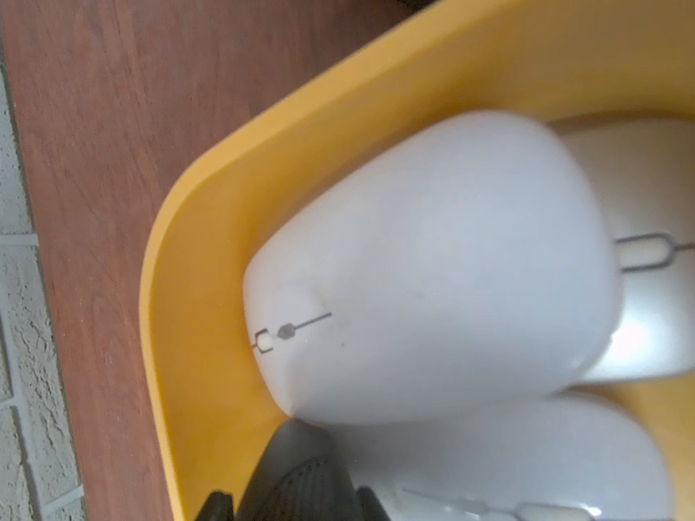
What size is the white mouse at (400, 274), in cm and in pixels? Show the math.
Real span: about 9.1 cm
Edges: (244, 304), (611, 235)
Span in pixels = sqrt((611 - 244)^2 + (304 - 235)^2) = 373 px
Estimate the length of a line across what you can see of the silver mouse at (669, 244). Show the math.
Real span: about 5.3 cm
Edges: (657, 117), (683, 373)
Span in pixels = sqrt((683 - 657)^2 + (373 - 117)^2) = 257 px
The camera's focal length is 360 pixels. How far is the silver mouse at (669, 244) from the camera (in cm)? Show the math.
Depth = focal length * real span / span in pixels = 360 * 5.3 / 257 = 7.4 cm
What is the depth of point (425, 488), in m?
0.111
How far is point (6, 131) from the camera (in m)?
0.392
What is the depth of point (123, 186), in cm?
24.1
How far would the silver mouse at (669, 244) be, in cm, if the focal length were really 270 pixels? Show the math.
Depth = focal length * real span / span in pixels = 270 * 5.3 / 257 = 5.6 cm
